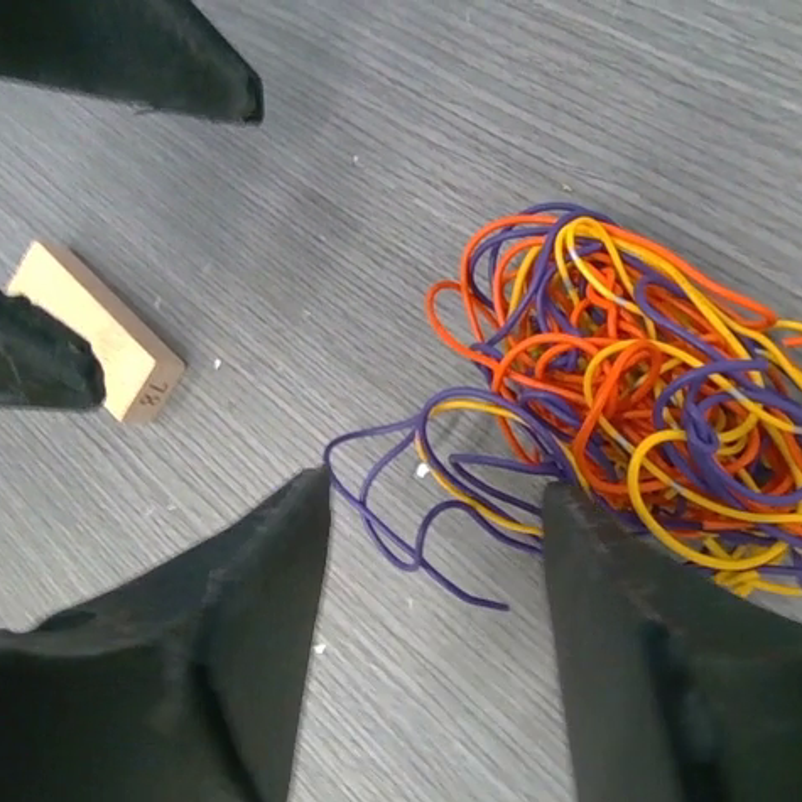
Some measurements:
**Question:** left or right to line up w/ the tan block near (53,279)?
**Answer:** left

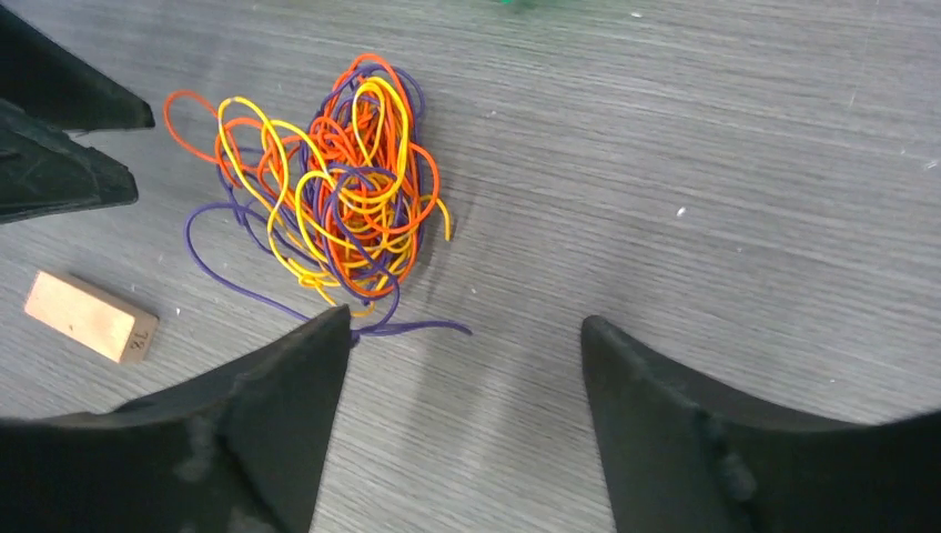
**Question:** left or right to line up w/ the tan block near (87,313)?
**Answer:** left

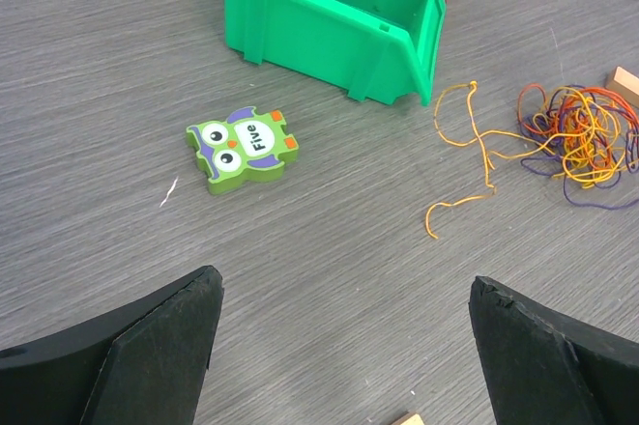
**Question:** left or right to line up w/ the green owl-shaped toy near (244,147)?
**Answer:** left

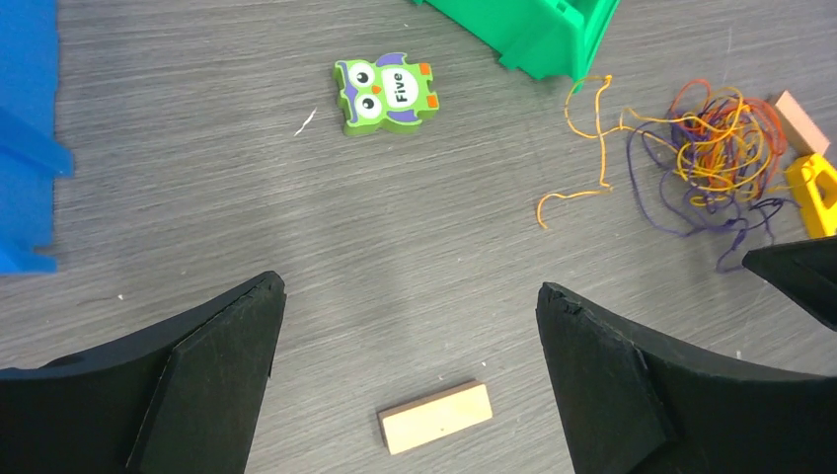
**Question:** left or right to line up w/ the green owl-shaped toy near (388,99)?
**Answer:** left

